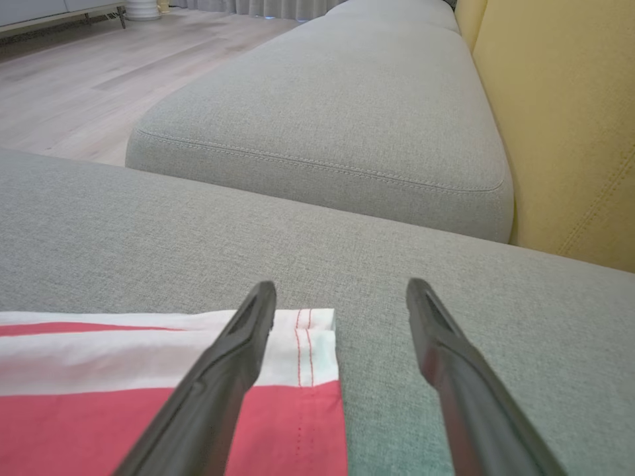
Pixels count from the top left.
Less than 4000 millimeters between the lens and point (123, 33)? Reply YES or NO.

YES

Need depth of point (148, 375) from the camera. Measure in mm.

About 139 millimeters

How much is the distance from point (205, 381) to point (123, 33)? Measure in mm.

About 3104 millimeters

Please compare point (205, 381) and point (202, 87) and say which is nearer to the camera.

Point (205, 381)

